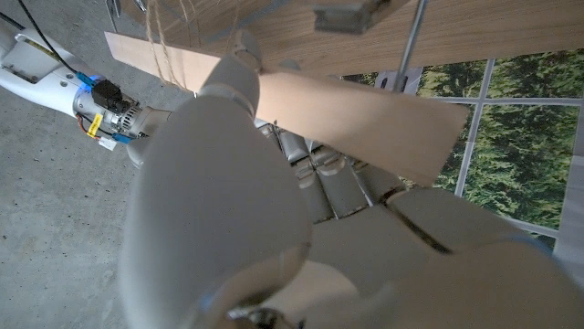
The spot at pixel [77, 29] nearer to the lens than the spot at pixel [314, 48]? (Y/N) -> N
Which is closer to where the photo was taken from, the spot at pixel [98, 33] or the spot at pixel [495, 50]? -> the spot at pixel [495, 50]
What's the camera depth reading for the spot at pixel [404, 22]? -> 392 millimetres
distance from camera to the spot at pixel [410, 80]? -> 490 millimetres
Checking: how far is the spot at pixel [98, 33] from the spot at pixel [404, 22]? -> 913 millimetres
